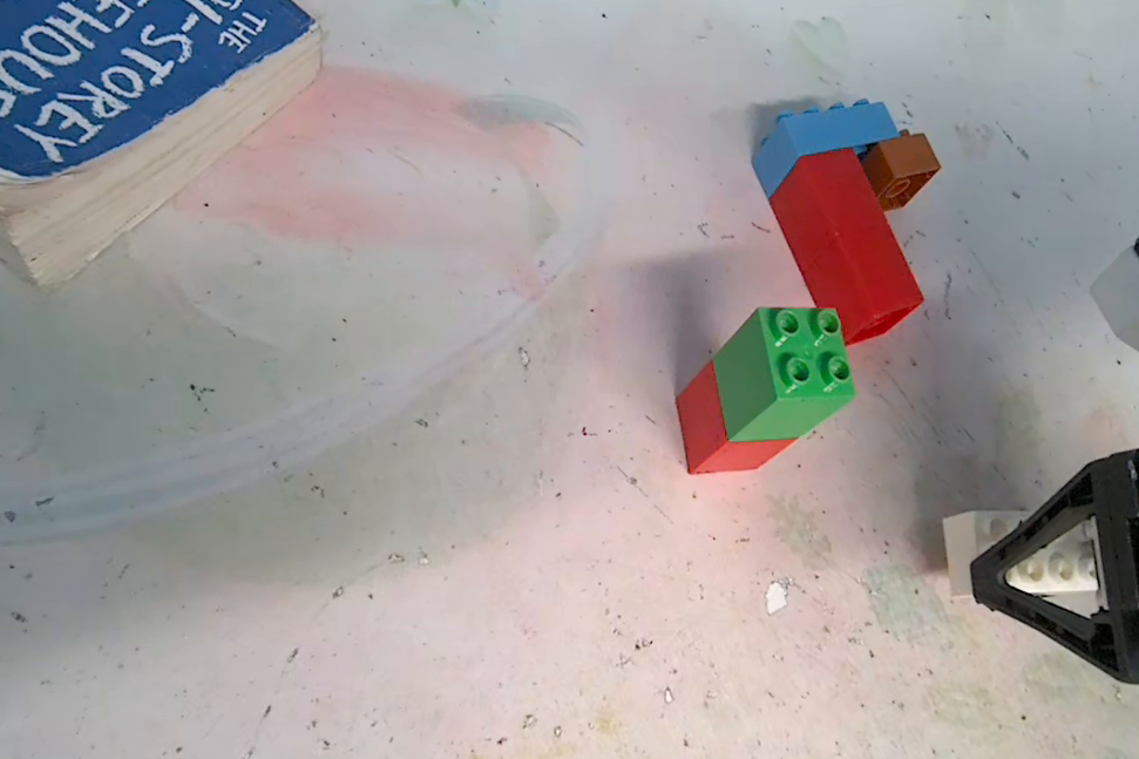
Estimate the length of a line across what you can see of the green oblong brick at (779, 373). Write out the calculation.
Actual size ≈ 4.7 cm
Opposite edges: (718, 385), (847, 360)
Size in the image = √((847 − 718)² + (385 − 360)²) = 131 px
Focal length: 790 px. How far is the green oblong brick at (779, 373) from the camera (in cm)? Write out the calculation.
Depth = focal length × actual size / size in the image = 790 × 4.7 / 131 = 28.3 cm
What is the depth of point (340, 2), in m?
0.326
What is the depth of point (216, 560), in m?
0.254
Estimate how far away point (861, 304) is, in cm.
34.7
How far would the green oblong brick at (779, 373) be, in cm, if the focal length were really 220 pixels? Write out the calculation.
Depth = focal length × actual size / size in the image = 220 × 4.7 / 131 = 7.9 cm
